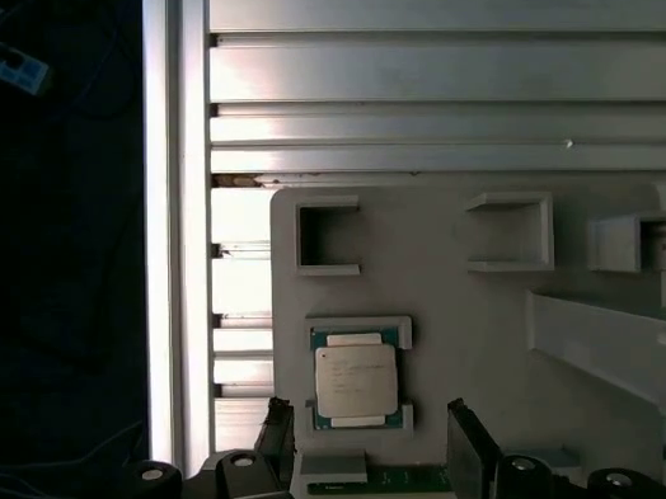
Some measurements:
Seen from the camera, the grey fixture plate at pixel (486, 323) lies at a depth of 27.7 centimetres.
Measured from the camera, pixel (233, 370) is 28.7 centimetres away.
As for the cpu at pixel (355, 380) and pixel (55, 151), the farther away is pixel (55, 151).
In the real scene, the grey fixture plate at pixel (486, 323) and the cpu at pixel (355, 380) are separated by 8.0 centimetres, point to point.
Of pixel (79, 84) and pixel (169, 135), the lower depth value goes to pixel (169, 135).
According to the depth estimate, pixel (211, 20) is 28.6 centimetres from the camera.
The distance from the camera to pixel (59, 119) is 113.3 centimetres.
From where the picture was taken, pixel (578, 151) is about 28.3 centimetres away.
